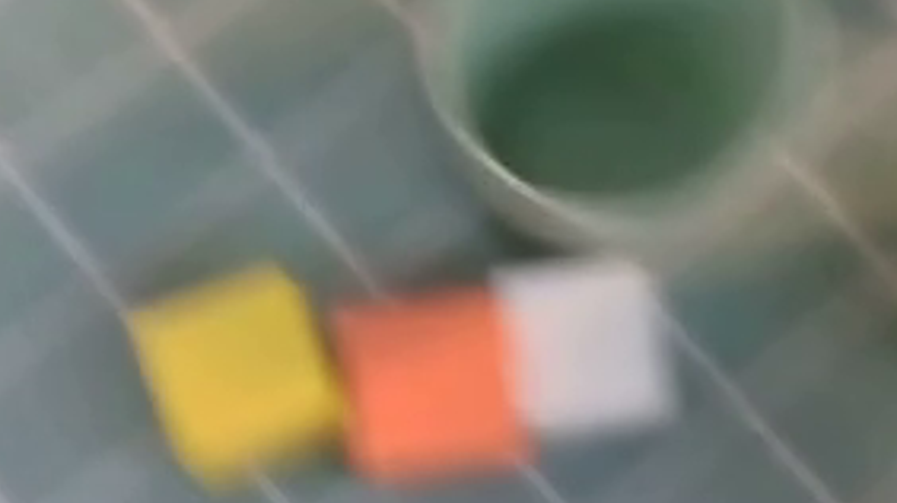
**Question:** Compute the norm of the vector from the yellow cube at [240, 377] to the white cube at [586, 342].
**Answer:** 3.0 inches

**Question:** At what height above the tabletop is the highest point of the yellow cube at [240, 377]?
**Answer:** 1.6 inches

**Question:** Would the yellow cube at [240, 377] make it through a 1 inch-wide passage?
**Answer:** no

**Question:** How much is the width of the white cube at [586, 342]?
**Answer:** 1.3 inches

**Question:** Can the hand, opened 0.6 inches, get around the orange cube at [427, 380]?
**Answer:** no

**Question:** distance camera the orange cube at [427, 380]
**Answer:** 16.4 inches

